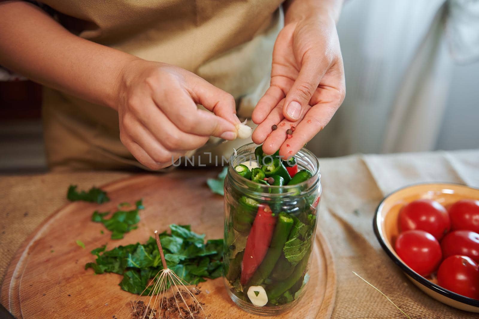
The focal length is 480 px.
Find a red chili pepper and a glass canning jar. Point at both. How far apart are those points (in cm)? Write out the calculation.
Red chili pepper: pixel (257, 242), depth ≈ 38.7 cm
Glass canning jar: pixel (269, 235), depth ≈ 38.3 cm
Difference across the image ≈ 1.1 cm
Depth difference = 38.7 − 38.3 = 0.4 cm
Distance = √(difference across the image² + depth difference²) = √(1.1² + 0.4²) = 1.2 cm
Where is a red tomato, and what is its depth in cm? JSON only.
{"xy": [425, 218], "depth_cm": 48.8}
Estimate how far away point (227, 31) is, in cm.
49.2
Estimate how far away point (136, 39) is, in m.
0.494
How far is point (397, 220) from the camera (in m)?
0.518
